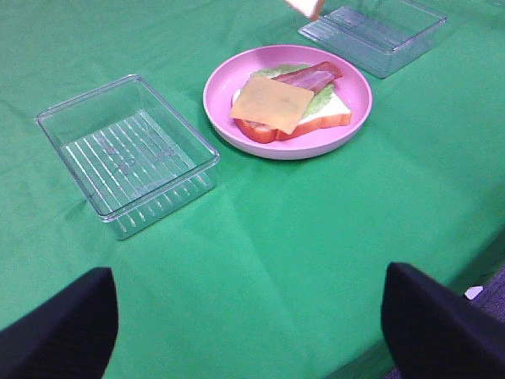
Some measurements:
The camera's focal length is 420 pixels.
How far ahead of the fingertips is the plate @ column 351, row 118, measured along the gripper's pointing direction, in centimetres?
About 40.6 centimetres along the axis.
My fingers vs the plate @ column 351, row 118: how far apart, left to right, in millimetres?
I'd say 133 millimetres to the right.
